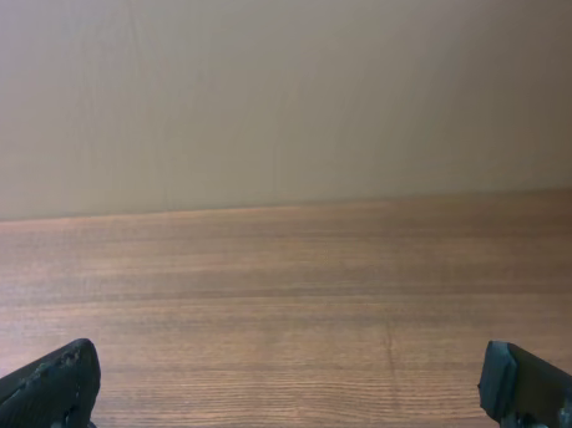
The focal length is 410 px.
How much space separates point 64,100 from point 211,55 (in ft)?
0.737

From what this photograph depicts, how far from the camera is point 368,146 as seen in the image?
0.597m

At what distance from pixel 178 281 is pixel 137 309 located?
56 millimetres

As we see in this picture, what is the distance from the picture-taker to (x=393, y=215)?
0.575 metres

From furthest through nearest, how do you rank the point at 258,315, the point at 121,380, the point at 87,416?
the point at 258,315
the point at 121,380
the point at 87,416

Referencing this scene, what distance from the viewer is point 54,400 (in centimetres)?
7.8

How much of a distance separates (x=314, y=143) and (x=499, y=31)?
0.286 m

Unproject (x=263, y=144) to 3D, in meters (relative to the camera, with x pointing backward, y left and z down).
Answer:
(-0.602, 0.032, -0.103)

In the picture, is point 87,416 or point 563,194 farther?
point 563,194

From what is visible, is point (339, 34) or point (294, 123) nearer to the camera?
point (339, 34)

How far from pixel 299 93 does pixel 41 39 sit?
355mm

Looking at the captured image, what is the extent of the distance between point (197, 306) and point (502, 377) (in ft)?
1.207

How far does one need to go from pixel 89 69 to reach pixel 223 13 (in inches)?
8.05

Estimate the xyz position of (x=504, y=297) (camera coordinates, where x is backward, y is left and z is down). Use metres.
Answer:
(-0.392, -0.216, 0.083)

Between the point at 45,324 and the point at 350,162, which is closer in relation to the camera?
the point at 45,324

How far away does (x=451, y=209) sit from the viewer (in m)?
0.577

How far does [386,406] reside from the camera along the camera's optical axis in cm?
29.5

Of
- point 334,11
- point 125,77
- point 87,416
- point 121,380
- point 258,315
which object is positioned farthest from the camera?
point 125,77

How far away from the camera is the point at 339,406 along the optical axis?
298 millimetres

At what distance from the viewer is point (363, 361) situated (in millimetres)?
336

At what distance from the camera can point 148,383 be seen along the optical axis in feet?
1.096

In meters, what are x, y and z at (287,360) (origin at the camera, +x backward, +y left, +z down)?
(-0.345, -0.001, 0.125)

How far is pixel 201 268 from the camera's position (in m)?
0.491
